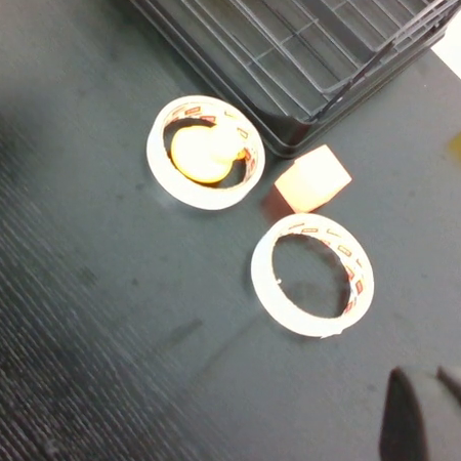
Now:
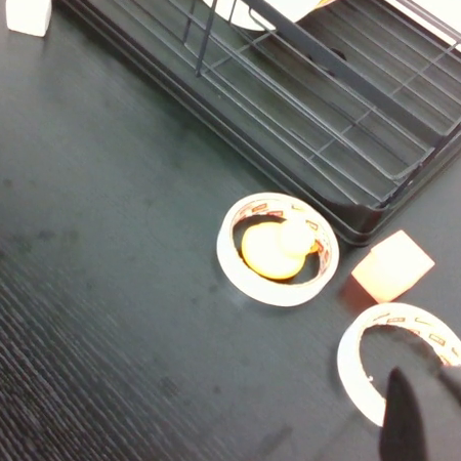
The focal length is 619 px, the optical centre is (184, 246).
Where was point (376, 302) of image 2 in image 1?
[293, 212]
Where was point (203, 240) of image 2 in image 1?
[133, 137]
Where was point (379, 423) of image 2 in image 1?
[282, 322]
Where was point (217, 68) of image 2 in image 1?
out of view
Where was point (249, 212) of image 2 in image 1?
[182, 114]
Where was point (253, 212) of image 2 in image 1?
[186, 115]
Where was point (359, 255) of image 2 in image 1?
[283, 167]
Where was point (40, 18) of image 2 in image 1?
out of view
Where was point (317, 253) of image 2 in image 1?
[244, 160]
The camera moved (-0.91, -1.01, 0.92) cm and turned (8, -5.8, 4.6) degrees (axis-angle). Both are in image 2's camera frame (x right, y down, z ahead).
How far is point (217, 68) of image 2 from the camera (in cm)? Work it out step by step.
Match in image 1: out of view, so can't triangulate
Depth by eye ≈ 57.9 cm
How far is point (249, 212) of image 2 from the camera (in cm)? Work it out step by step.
Match in image 1: (182, 114)
Lens distortion: small
Without the rotation = (182, 114) rotated by (-8, 5.8, -4.6) degrees = (237, 200)
Disparity in x = 237 - 249 = -12 px
Pixels from centre = 237 - 184 = 53 px
Depth = (focal length * move right - pixels from centre * move ahead) / disparity = (619 * (-0.91) - 53 * 0.92) / (-12) = (-563.29 - 48.76) / (-12) = -612.05 / (-12) = 51.0 cm
